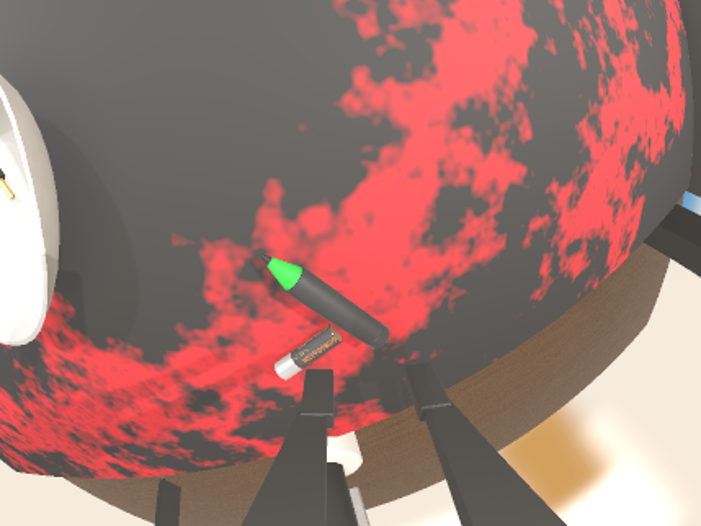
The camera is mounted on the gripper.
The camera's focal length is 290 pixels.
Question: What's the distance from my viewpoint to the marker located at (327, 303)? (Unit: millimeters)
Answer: Approximately 164 mm

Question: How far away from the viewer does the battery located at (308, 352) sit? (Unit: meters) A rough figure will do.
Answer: Approximately 0.18 m

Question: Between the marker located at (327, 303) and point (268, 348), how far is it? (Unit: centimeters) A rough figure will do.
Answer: Approximately 6 cm

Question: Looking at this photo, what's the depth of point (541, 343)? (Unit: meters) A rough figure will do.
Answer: Approximately 1.99 m

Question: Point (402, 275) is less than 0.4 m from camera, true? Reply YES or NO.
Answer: YES

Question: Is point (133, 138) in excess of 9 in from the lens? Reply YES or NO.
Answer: NO

